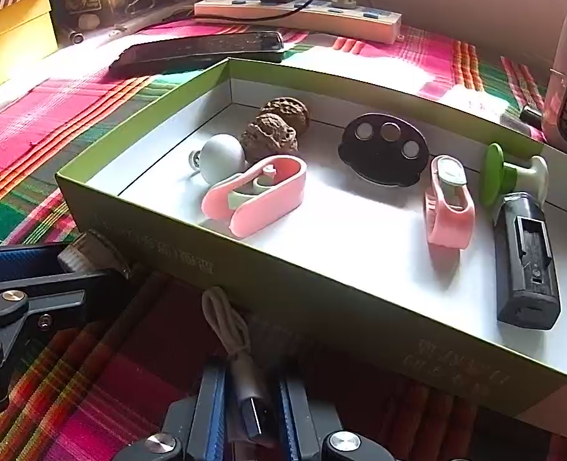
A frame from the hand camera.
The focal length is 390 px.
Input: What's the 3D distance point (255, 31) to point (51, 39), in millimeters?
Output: Close to 277 millimeters.
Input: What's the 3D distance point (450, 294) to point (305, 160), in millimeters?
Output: Close to 104 millimeters.
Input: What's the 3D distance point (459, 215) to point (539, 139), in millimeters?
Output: Close to 178 millimeters.
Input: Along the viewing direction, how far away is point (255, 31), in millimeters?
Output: Roughly 409 millimeters from the viewpoint.
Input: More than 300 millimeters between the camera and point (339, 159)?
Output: no
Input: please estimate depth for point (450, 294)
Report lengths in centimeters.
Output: Estimated at 14.7 centimeters.
